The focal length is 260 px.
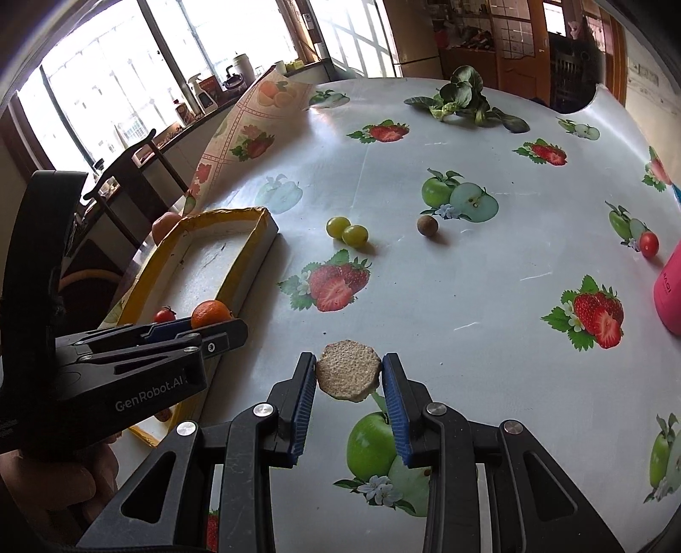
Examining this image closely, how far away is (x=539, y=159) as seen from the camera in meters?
0.261

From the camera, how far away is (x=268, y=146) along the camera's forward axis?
0.429 metres

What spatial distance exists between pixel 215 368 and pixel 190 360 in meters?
0.152

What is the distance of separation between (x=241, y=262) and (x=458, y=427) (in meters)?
0.249

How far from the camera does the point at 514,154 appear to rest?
0.909ft

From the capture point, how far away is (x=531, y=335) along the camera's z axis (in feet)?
0.541

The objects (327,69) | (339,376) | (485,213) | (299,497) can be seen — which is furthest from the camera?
(327,69)

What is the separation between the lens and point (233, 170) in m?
0.436

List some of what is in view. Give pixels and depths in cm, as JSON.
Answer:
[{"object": "banana slice", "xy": [348, 377], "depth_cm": 11.5}]

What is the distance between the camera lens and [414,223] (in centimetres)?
26.9

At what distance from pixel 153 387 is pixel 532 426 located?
0.212 metres

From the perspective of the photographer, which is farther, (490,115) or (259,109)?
(259,109)

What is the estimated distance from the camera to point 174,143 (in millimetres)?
924

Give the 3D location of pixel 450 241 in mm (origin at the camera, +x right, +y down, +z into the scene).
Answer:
(103, -51, 245)

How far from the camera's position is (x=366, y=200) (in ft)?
0.998

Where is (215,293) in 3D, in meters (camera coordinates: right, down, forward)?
(-0.161, 0.001, 0.292)

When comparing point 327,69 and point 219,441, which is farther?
point 327,69

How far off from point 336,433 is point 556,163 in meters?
0.423
